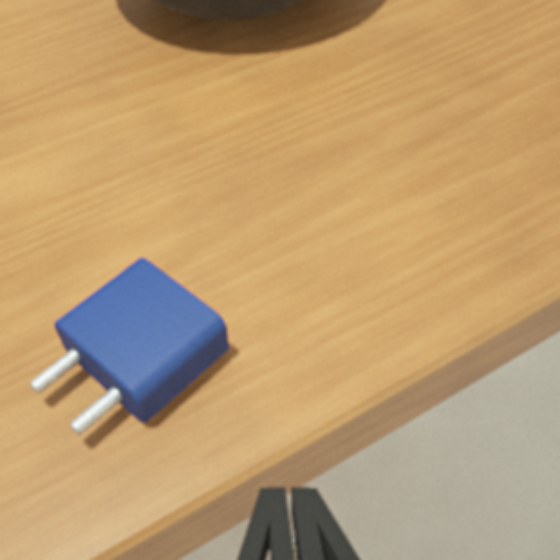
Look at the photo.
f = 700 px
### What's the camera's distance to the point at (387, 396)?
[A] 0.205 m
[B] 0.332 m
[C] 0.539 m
A

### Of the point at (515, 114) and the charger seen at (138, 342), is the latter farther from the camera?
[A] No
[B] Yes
A

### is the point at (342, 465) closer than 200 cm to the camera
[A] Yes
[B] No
A

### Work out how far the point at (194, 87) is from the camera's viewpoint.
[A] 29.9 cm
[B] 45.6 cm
A

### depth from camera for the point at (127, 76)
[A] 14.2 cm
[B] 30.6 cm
B

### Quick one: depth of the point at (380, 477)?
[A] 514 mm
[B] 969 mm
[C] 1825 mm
B

